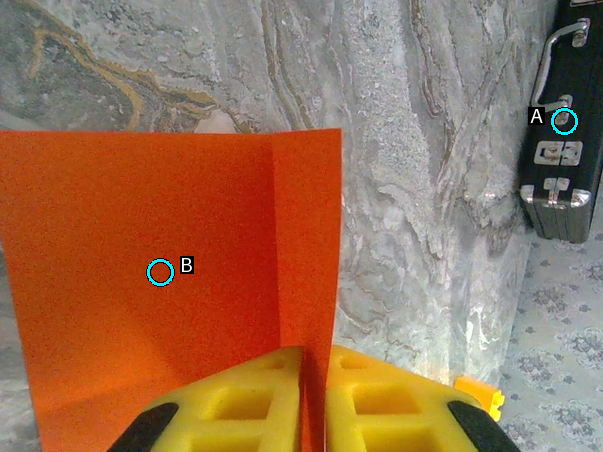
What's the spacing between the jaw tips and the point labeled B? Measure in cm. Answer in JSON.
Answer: {"estimate_cm": 5.6}
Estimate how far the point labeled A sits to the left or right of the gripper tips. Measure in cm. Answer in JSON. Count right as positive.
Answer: {"right_cm": 27.7}
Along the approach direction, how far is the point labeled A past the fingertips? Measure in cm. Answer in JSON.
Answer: {"estimate_cm": 34.3}
